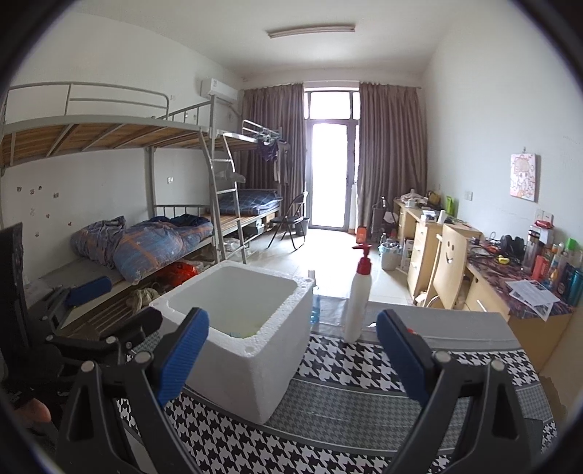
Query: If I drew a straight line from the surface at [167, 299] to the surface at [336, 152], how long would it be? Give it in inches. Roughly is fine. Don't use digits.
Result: One hundred fifty-four inches.
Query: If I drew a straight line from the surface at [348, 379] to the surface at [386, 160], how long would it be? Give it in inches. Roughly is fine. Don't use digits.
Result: One hundred forty-six inches.
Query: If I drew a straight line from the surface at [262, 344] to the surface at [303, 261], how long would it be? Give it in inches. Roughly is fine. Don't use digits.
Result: One hundred inches.
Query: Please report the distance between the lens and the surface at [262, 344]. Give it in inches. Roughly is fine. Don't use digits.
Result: Eight inches.
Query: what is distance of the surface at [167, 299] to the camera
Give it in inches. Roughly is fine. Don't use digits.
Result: Ten inches.
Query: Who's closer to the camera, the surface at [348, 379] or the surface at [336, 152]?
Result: The surface at [348, 379].
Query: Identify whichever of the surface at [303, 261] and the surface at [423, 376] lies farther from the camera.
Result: The surface at [303, 261].
